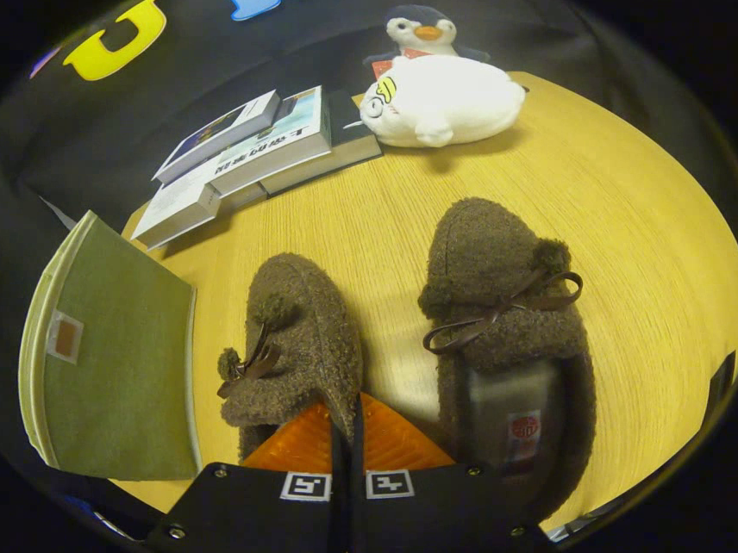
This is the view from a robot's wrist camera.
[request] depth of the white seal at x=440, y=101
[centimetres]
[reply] 23.0
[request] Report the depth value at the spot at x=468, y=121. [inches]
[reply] 9.4
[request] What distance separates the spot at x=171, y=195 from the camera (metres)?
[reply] 0.327
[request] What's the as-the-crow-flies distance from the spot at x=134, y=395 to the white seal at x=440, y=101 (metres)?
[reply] 0.428
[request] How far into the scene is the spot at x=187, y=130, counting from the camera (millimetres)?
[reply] 510
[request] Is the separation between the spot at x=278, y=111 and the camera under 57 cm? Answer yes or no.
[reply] yes
